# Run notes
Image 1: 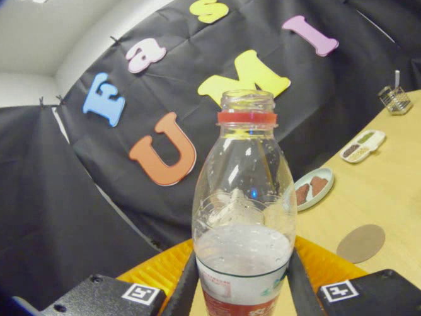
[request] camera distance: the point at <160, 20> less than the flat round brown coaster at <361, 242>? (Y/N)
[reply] N
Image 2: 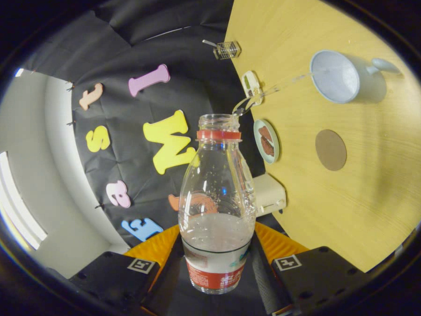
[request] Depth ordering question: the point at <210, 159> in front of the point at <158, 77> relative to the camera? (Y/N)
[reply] Y
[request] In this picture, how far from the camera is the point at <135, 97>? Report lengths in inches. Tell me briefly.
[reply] Roughly 33.0 inches.
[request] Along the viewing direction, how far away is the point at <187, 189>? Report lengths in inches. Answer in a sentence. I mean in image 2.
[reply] The point at <187, 189> sits about 3.8 inches away.
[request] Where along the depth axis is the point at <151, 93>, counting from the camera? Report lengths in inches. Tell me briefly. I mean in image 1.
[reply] 38.6 inches.
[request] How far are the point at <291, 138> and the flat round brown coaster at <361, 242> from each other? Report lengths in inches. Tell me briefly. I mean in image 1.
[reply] Close to 24.2 inches.
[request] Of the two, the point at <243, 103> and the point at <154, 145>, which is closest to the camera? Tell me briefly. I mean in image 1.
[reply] The point at <243, 103>, I think.
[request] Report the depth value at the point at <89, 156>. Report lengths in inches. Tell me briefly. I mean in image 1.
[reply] Looks like 40.6 inches.
